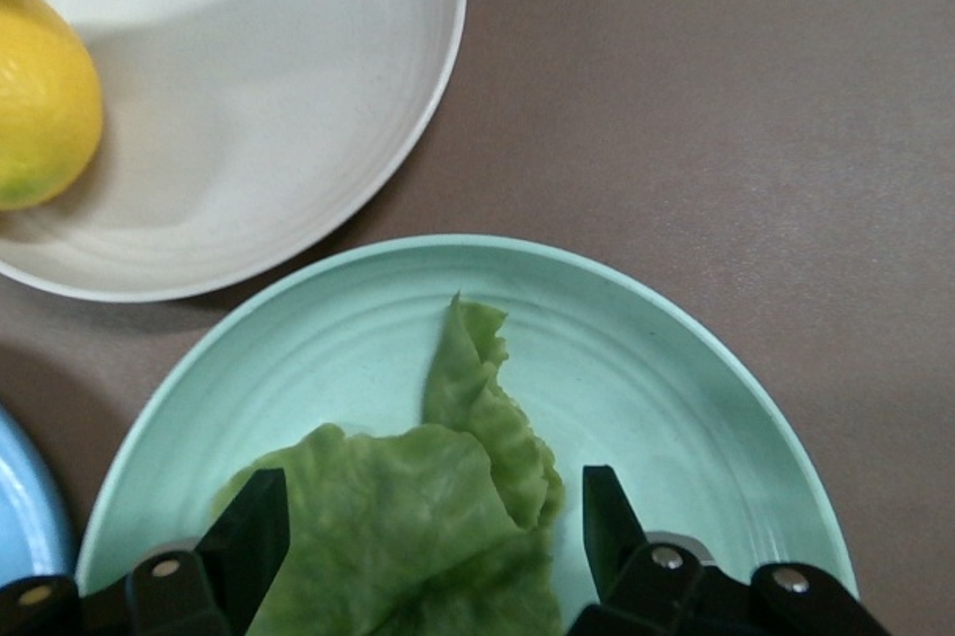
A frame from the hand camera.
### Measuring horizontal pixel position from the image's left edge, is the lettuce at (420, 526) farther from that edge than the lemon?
yes

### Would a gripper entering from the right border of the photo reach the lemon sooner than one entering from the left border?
no

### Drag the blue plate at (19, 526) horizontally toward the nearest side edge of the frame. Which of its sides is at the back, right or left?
right

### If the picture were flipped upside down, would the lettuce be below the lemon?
no

